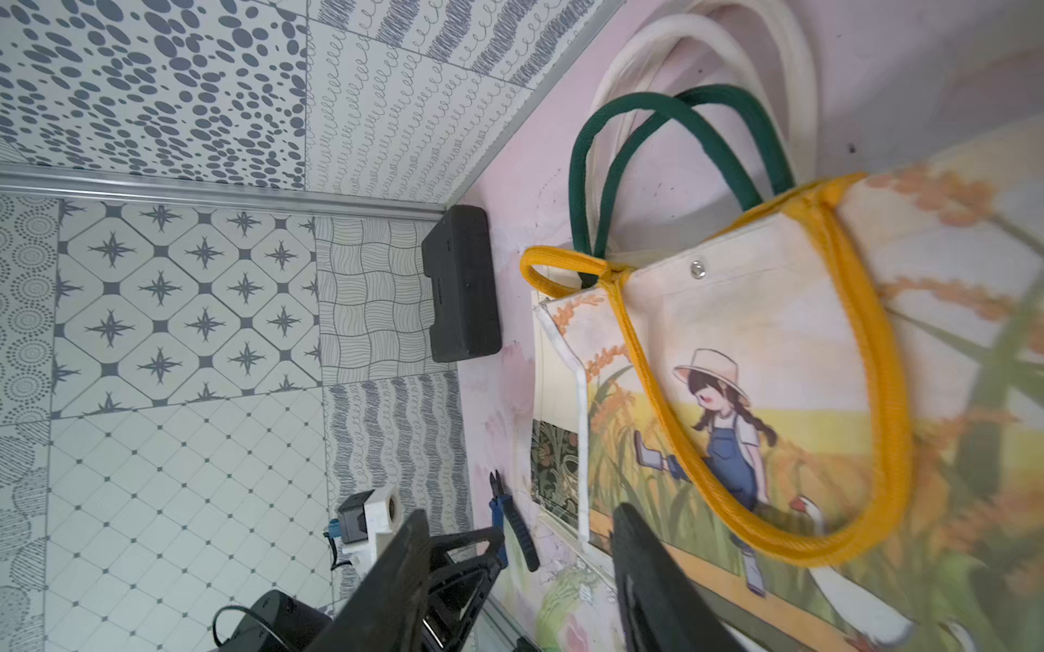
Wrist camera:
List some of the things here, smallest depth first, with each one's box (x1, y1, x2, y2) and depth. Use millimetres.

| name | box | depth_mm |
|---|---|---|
| yellow handled tote bag | [521, 89, 1044, 650] | 182 |
| white handled tote bag | [531, 0, 818, 528] | 420 |
| black plastic case | [421, 205, 502, 362] | 574 |

